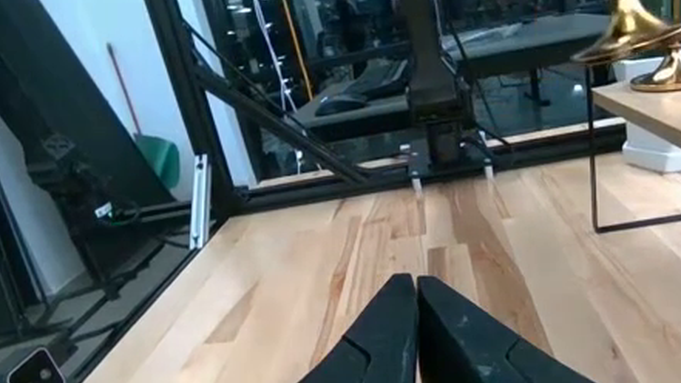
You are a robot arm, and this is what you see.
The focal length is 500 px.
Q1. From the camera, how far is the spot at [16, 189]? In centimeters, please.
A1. The camera is 275.8 cm from the spot at [16, 189].

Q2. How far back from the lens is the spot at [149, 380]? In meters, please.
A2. Roughly 0.438 m.

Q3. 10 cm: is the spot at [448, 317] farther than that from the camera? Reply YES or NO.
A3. NO

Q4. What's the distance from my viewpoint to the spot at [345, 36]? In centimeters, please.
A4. Around 356.2 cm.

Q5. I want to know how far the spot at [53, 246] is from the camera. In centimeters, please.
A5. It's about 290.7 cm away.

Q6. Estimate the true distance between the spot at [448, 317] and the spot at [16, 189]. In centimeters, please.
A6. Roughly 318.7 cm in a straight line.

